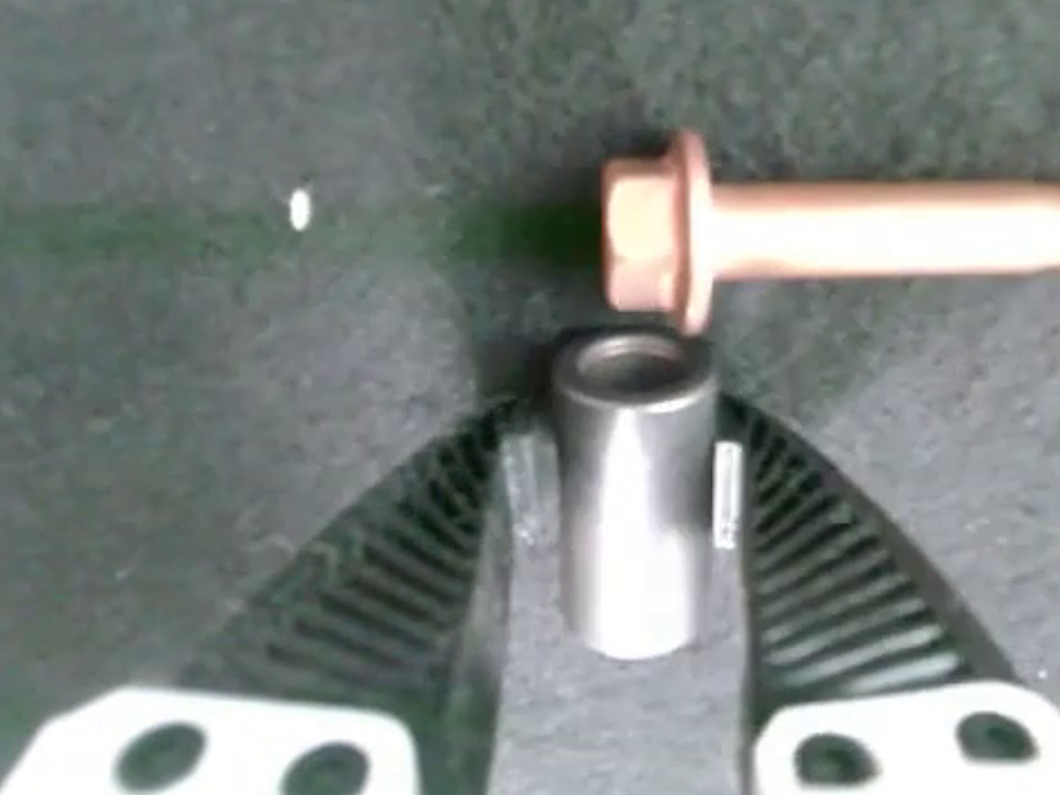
Measured across, the dark sleeve comes to 19 mm.
In the real world, the longest dimension of the dark sleeve is about 43 mm.
The loose copper bolt has a depth from the camera of 125 mm.
